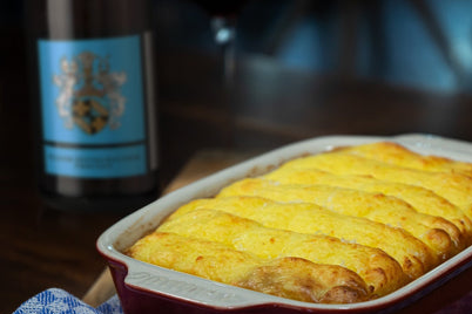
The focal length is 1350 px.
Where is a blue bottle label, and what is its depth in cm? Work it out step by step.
Location: (93, 107)
Opposite edges: (87, 40), (99, 177)
Size in the image = √((99 - 87)² + (177 - 40)²) = 138 px
Actual size ≈ 9.1 cm
Distance from the camera = focal length · actual size / size in the image = 1350 · 9.1 / 138 = 89.0 cm
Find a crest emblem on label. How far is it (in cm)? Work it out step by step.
Location: (89, 93)
Opposite edges: (76, 55), (101, 130)
Size in the image = √((101 - 76)² + (130 - 55)²) = 79 px
Actual size ≈ 5.2 cm
Distance from the camera = focal length · actual size / size in the image = 1350 · 5.2 / 79 = 88.9 cm
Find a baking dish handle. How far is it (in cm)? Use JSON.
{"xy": [451, 145], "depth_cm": 91.0}
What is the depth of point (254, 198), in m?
0.775
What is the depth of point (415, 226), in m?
0.740
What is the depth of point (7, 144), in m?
1.140
